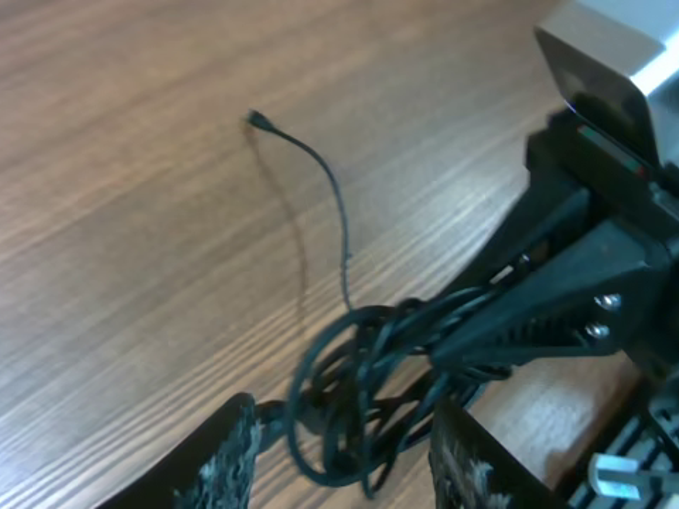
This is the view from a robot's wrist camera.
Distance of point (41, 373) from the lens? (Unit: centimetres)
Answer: approx. 27.2 centimetres
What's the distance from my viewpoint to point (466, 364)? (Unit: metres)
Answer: approx. 0.164 metres
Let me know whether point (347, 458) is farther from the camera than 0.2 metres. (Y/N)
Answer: N
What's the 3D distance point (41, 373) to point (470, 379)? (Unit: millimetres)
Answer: approx. 246 millimetres
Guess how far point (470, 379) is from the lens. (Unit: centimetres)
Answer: approx. 17.9 centimetres
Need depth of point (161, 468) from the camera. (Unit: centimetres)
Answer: approx. 6.3 centimetres
